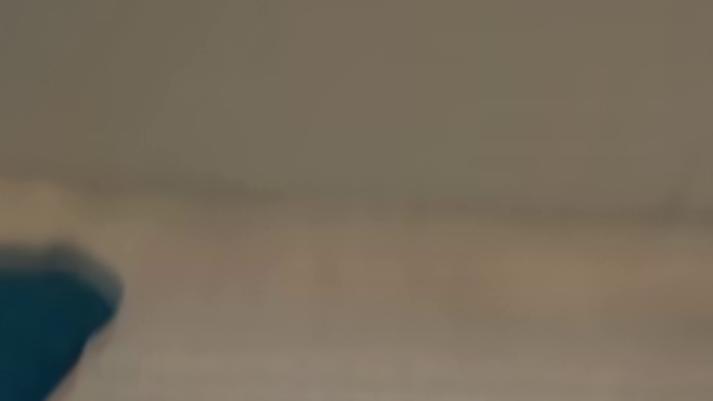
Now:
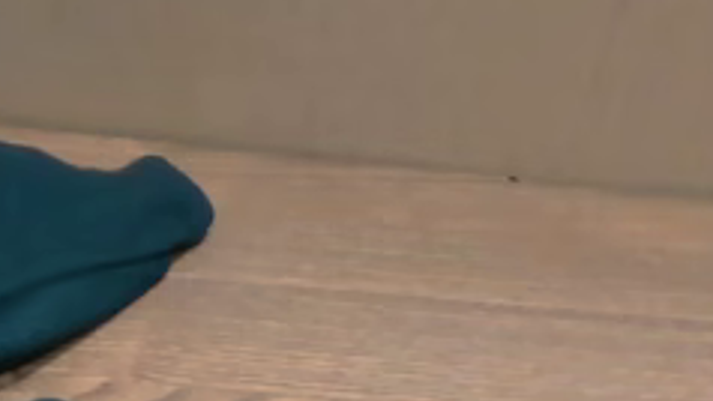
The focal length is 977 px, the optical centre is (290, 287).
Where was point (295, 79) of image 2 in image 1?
[201, 132]
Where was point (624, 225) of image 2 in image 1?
[519, 267]
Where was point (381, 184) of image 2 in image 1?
[289, 230]
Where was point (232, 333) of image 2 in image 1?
out of view
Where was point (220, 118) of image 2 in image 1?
[131, 167]
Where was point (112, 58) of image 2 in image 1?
[19, 118]
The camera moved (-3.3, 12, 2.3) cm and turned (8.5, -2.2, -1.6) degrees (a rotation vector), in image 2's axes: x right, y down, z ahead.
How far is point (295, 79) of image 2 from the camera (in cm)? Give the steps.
Same point in image 1: (201, 132)
Lens distortion: small
Without the rotation = (201, 132) rotated by (-8.5, 2.2, 1.6) degrees = (242, 277)
Shift in y = 277 - 79 = 198 px
Pixels from centre = 277 - 287 = -10 px
Depth = (focal length * move down - pixels from centre * move ahead) / shift = (977 * 12 - (-10) * 2.3) / 198 = (11724 - (-23)) / 198 = 11747 / 198 = 59.3 cm
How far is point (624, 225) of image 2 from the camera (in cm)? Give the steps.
Same point in image 1: (519, 267)
Lens distortion: small
Without the rotation = (519, 267) rotated by (-8.5, 2.2, 1.6) degrees = (560, 420)
Shift in y = 420 - 225 = 195 px
Pixels from centre = 420 - 287 = 133 px
Depth = (focal length * move down - pixels from centre * move ahead) / shift = (977 * 12 - 133 * 2.3) / 195 = (11724 - 305.9) / 195 = 11418.1 / 195 = 58.6 cm
